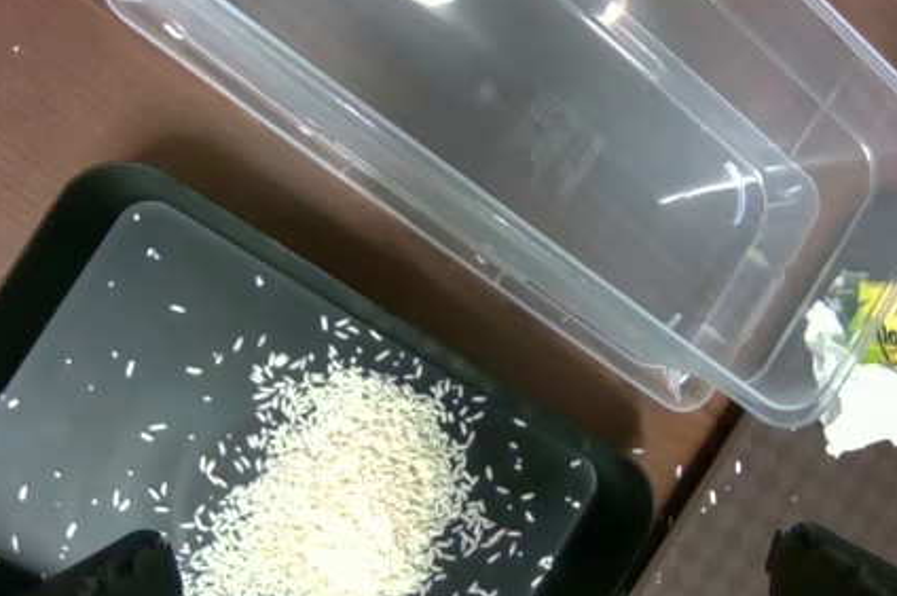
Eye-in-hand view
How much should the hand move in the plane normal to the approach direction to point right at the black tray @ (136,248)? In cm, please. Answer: left by 13.5 centimeters, down by 2.4 centimeters
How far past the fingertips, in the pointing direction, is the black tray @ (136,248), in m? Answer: about 0.193 meters
